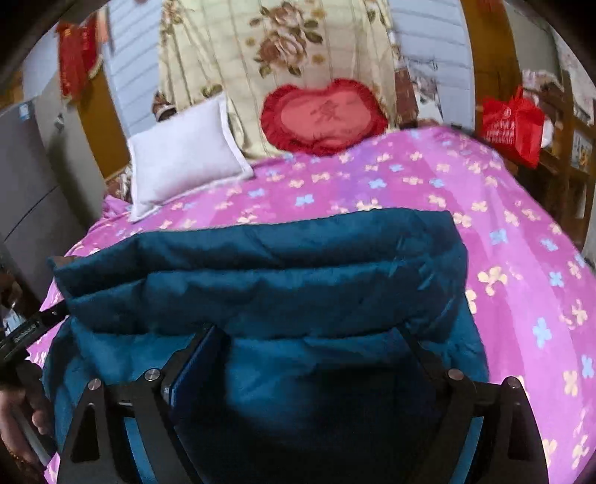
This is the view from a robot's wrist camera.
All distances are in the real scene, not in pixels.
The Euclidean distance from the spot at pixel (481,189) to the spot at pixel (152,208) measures 0.87 m.
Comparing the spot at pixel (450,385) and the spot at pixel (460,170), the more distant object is the spot at pixel (460,170).
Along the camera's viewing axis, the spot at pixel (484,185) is 0.35 m out.
